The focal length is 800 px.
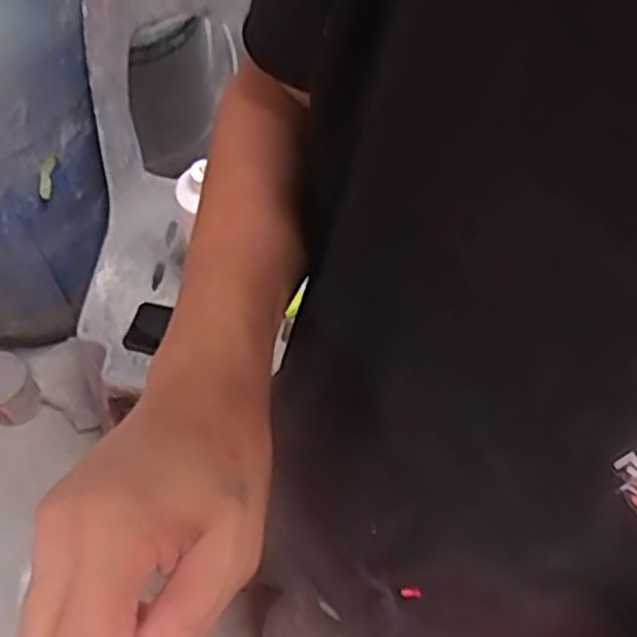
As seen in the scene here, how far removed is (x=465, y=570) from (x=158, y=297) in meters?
0.88

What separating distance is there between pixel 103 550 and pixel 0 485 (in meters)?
1.28

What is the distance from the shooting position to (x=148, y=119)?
153.6cm

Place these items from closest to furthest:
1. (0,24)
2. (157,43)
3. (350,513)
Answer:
(350,513) < (0,24) < (157,43)

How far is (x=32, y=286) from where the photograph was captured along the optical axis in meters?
1.26

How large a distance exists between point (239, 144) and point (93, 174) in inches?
33.24

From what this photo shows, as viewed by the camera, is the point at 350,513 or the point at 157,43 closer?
the point at 350,513

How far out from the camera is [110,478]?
262 mm

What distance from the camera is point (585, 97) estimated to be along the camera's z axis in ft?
0.76

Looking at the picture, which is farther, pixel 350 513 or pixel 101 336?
pixel 101 336

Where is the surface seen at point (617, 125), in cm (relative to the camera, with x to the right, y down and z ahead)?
(8.4, -5.4, 22.7)

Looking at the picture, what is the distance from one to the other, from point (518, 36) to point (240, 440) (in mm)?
161

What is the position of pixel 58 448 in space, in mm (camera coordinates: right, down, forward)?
(-472, 236, 1442)

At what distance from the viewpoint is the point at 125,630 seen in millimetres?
241

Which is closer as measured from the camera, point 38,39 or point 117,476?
point 117,476

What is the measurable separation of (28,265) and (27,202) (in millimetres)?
140

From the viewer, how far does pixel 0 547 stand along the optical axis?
1.35 meters

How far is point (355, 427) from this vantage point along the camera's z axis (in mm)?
356

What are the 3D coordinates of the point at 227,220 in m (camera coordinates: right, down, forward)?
(-0.043, -0.046, 0.375)

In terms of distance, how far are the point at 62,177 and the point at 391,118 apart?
3.061ft

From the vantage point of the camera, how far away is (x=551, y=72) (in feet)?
0.78

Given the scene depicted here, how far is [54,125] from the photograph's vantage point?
3.509 feet

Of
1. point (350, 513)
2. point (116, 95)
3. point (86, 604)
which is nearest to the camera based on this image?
point (86, 604)
